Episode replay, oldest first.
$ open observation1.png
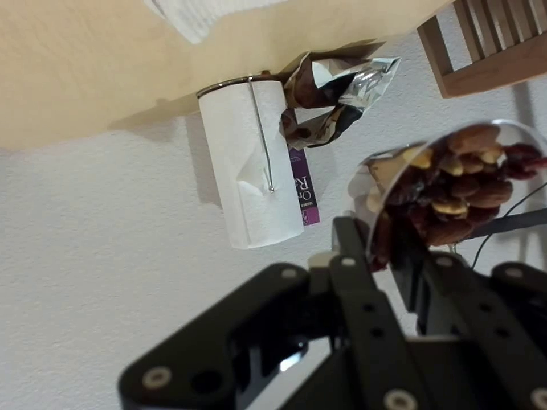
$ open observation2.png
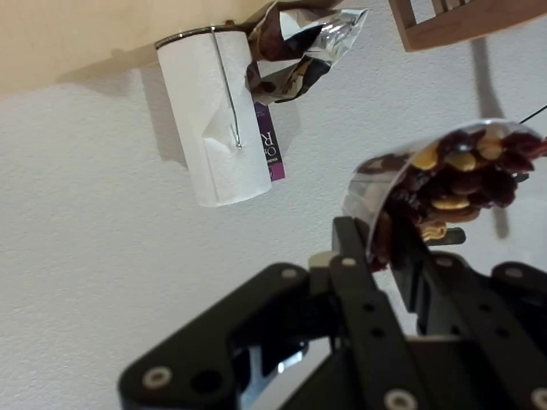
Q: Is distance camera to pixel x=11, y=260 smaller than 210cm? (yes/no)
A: yes
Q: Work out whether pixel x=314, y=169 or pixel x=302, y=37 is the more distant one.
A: pixel x=314, y=169
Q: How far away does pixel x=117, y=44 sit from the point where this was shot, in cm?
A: 64.9cm
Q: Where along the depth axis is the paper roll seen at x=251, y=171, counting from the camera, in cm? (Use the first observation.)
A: 73.9cm
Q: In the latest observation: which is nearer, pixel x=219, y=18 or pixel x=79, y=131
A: pixel x=219, y=18
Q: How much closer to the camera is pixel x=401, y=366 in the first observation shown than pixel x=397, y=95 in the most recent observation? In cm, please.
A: 93.4cm
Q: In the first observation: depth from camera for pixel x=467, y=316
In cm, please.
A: 9.2cm
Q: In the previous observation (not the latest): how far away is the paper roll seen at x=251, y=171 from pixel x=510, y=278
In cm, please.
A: 64.0cm
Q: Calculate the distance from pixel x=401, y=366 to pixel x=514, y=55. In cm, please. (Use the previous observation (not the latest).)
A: 78.8cm
